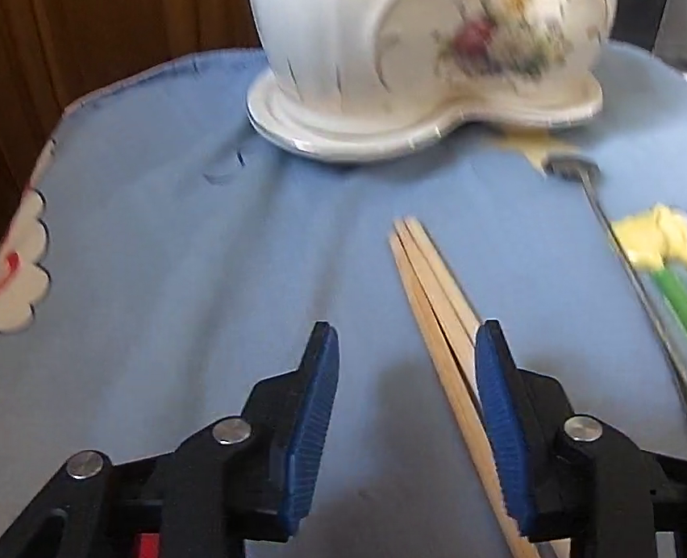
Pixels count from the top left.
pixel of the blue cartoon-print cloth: [166, 253]
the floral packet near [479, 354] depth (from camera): not in view
